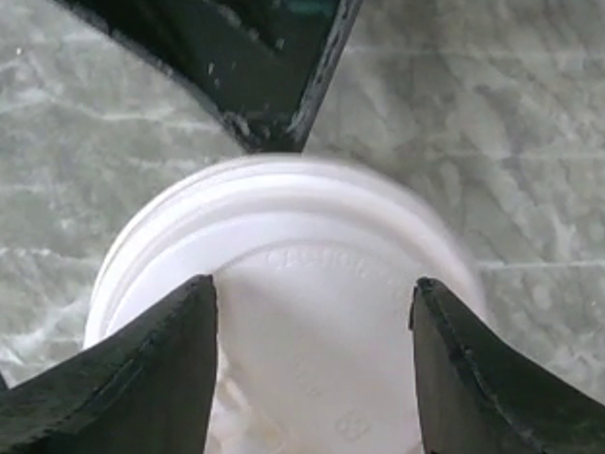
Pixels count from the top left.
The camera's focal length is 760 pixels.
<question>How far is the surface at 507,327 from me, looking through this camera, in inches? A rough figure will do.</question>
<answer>The depth is 11 inches.</answer>
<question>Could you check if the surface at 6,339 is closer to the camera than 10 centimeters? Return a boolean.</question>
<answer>false</answer>
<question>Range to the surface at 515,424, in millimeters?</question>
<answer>78 millimeters, roughly.</answer>
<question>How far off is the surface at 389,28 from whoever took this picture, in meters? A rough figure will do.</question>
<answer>0.26 meters or so.</answer>
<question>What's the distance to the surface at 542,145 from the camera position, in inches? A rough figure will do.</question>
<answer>It's 10 inches away.</answer>
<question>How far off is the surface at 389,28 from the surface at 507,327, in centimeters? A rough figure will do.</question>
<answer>They're about 12 centimeters apart.</answer>
